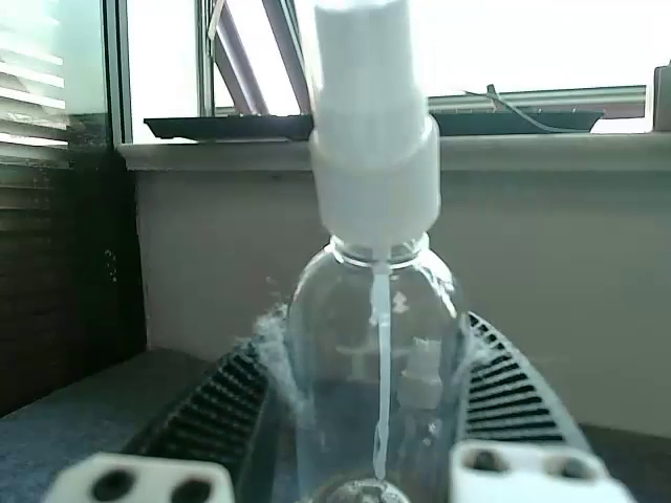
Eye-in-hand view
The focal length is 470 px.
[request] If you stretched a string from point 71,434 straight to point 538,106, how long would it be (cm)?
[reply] Approx. 79.2 cm
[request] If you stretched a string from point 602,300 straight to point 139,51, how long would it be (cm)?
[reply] Approx. 66.2 cm
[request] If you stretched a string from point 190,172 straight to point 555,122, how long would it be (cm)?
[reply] Approx. 39.8 cm
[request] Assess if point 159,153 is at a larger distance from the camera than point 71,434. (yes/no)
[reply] Yes
